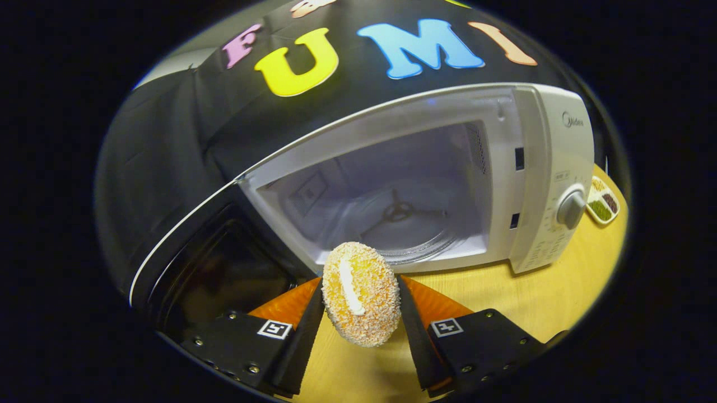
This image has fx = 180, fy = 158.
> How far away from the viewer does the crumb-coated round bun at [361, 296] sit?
4.0in
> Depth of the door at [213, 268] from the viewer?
5.6in
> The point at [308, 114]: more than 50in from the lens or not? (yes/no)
no
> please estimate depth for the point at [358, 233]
11.8in
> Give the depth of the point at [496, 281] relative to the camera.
6.9in
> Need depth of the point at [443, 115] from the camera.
4.2in
